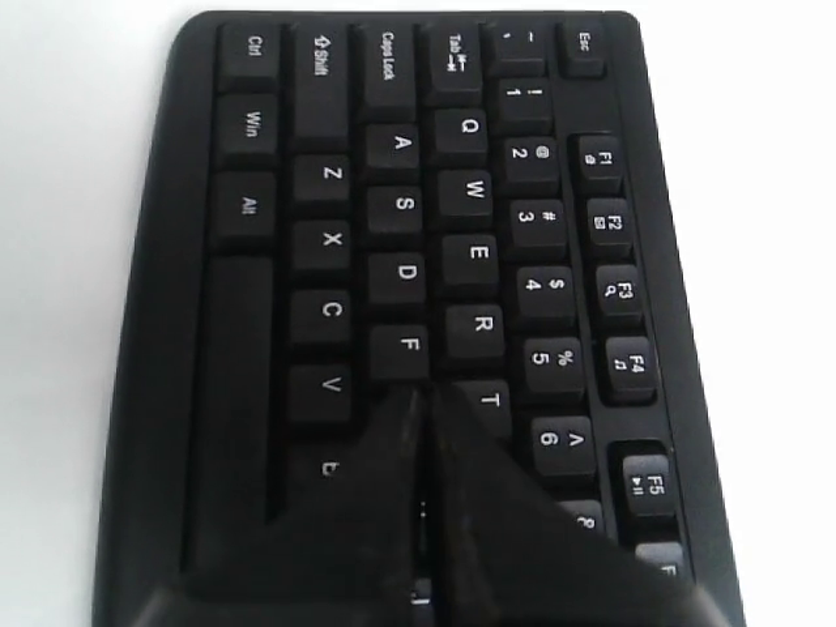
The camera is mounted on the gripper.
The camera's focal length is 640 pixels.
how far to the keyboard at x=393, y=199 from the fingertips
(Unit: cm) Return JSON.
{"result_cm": 7.5}
